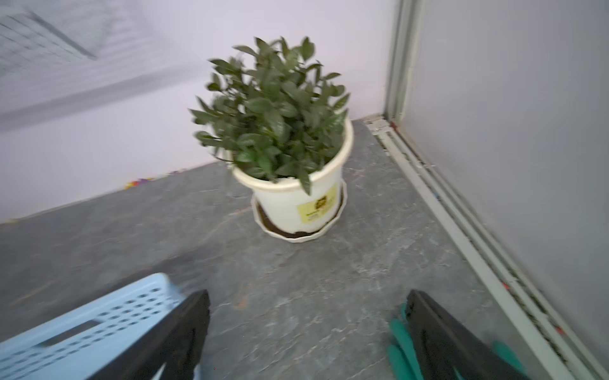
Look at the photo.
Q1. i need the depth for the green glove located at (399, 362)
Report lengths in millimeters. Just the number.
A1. 227

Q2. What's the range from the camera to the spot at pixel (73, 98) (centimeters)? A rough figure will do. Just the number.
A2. 36

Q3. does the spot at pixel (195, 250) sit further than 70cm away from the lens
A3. no

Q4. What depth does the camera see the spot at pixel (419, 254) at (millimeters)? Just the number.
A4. 304

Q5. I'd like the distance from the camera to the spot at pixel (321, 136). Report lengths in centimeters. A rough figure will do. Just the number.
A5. 23

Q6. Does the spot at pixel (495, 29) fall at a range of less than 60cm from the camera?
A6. yes

